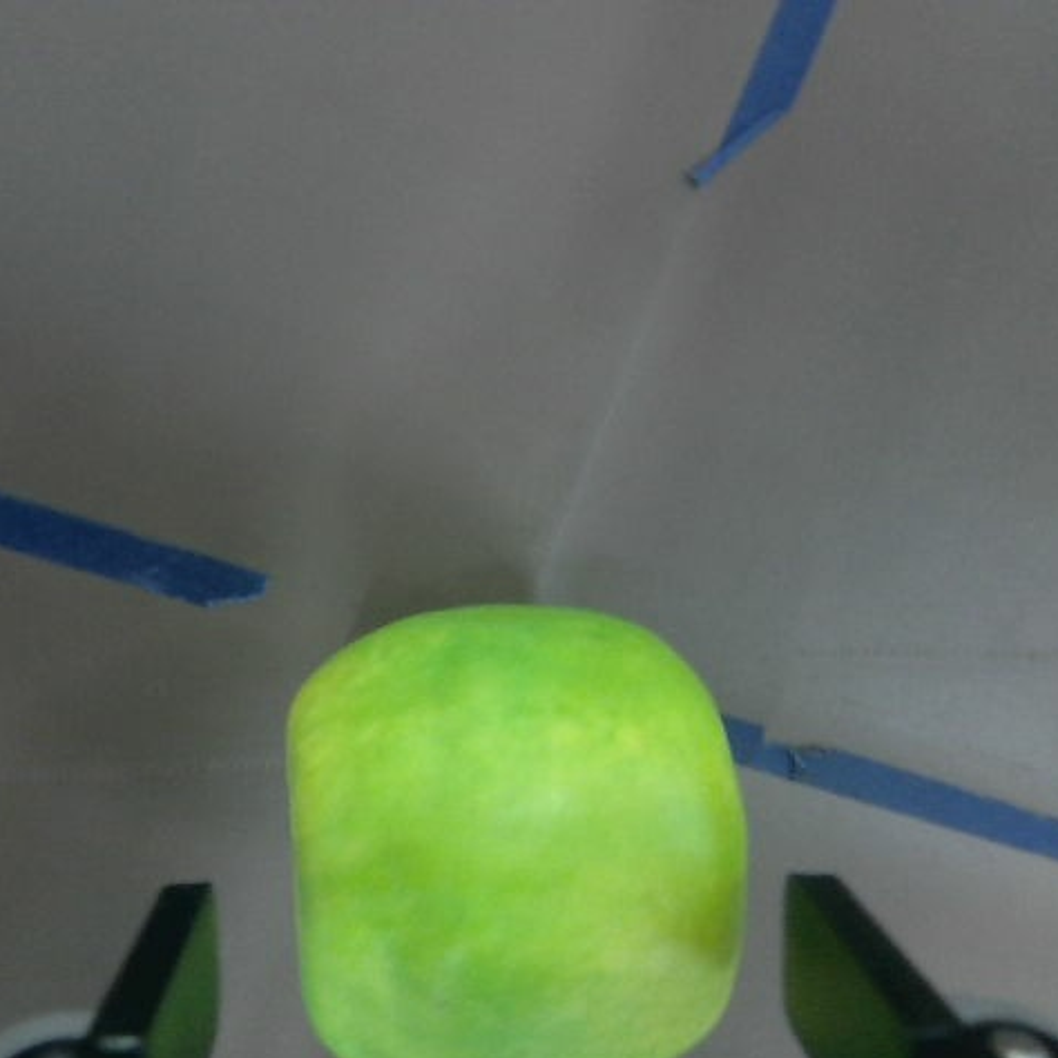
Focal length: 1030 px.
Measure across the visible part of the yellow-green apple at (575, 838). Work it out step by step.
Real span ≈ 7.2 cm
Opposite edges: (293, 838), (746, 838)
Apparent span = 746 − 293 = 453 px
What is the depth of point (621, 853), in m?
0.149
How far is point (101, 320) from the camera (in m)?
0.183
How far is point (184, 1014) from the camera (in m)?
0.128
